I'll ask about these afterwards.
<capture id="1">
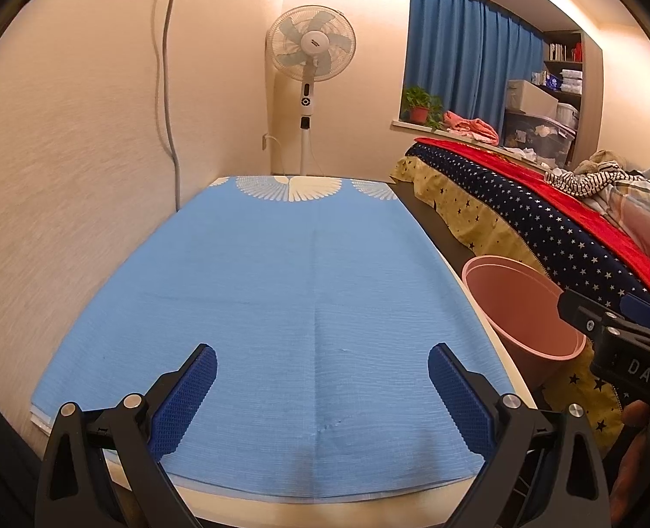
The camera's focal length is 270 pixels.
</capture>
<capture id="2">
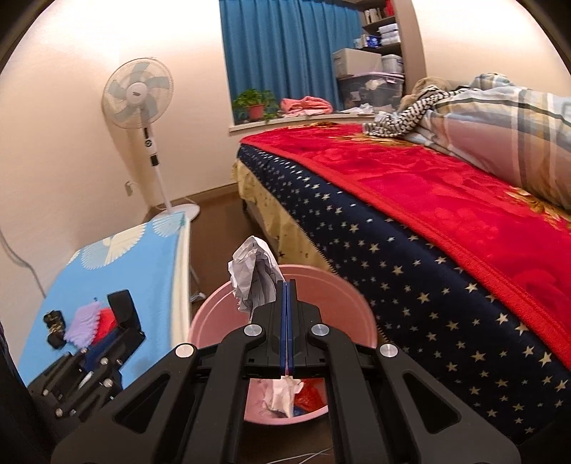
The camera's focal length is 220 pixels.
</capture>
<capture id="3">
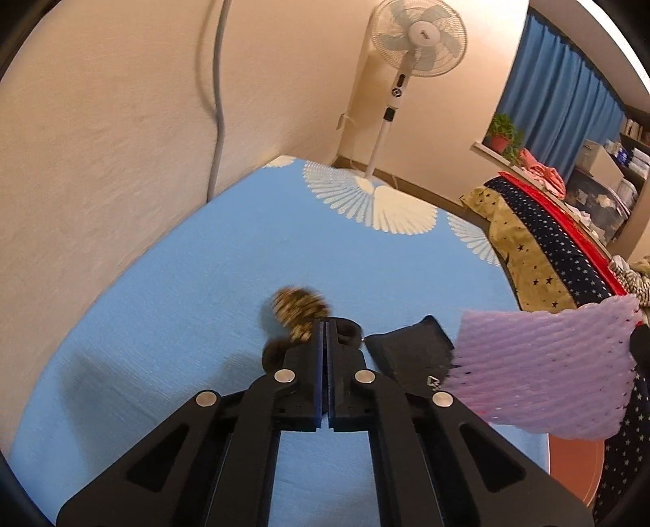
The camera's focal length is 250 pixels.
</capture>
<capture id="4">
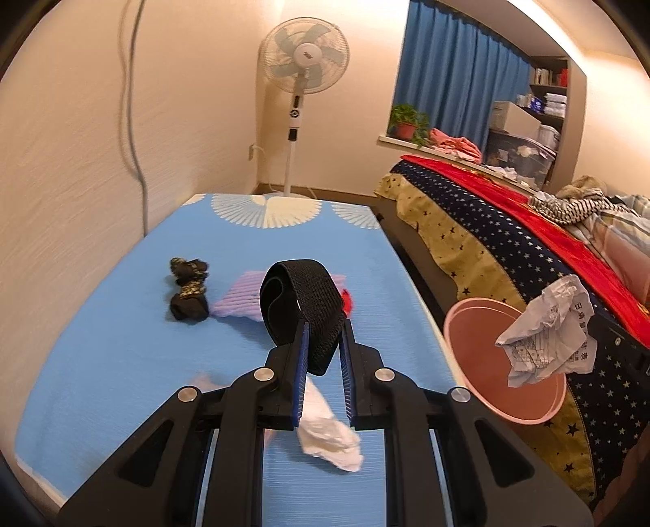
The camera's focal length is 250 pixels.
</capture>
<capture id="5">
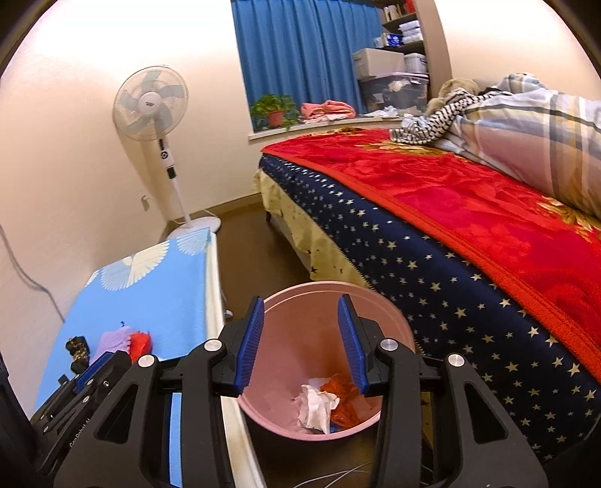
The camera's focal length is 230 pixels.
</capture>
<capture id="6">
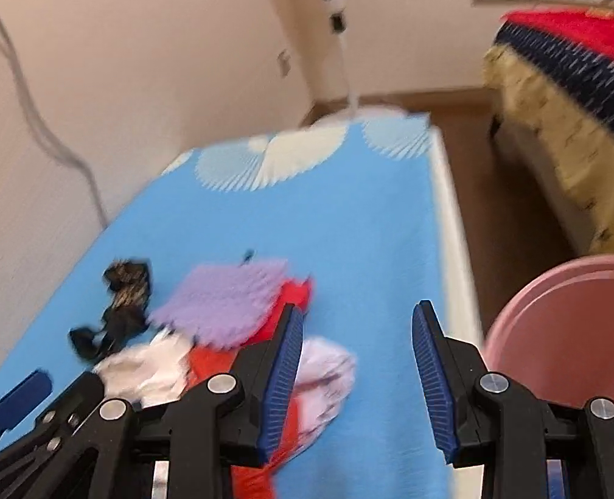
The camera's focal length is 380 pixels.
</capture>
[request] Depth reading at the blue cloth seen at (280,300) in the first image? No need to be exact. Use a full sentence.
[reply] Relative to the camera, the blue cloth seen at (280,300) in the first image sits at a depth of 28 cm.
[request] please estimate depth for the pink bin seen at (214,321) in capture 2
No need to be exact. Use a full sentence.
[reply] The camera is separated from the pink bin seen at (214,321) in capture 2 by 31 cm.
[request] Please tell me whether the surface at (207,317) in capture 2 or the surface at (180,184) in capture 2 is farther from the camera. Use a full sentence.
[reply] Of the surface at (207,317) in capture 2 and the surface at (180,184) in capture 2, the one sitting further away is the surface at (180,184) in capture 2.
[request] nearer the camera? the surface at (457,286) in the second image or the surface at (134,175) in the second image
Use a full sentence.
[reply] Of the surface at (457,286) in the second image and the surface at (134,175) in the second image, the shallower in depth is the surface at (457,286) in the second image.
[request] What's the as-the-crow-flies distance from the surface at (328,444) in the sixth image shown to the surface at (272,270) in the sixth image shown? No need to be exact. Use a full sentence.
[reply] The Euclidean distance from the surface at (328,444) in the sixth image shown to the surface at (272,270) in the sixth image shown measures 13 cm.
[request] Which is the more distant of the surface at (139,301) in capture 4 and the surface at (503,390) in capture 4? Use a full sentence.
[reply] Ranking the surface at (139,301) in capture 4 and the surface at (503,390) in capture 4 by depth, the farther comes out as the surface at (503,390) in capture 4.
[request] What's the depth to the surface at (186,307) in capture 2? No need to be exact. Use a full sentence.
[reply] In camera coordinates, the surface at (186,307) in capture 2 has a depth of 30 cm.
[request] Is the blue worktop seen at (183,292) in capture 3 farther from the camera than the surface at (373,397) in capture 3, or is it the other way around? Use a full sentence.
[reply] Out of the blue worktop seen at (183,292) in capture 3 and the surface at (373,397) in capture 3, the one further from the camera is the blue worktop seen at (183,292) in capture 3.
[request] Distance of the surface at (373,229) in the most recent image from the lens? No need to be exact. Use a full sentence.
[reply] The surface at (373,229) in the most recent image is at a depth of 36 cm.
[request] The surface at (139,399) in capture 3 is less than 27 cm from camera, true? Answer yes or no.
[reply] Yes
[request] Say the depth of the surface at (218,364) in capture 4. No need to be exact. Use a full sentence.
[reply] The distance from the camera to the surface at (218,364) in capture 4 is 21 cm.
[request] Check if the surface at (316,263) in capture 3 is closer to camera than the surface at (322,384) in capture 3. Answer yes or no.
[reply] No
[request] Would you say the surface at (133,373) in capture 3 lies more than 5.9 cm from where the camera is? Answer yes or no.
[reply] Yes
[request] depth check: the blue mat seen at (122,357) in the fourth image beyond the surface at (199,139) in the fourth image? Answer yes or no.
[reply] No
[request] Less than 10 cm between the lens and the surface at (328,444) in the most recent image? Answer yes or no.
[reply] No
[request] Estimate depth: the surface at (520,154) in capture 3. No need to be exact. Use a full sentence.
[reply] From the lens, the surface at (520,154) in capture 3 is about 134 cm away.
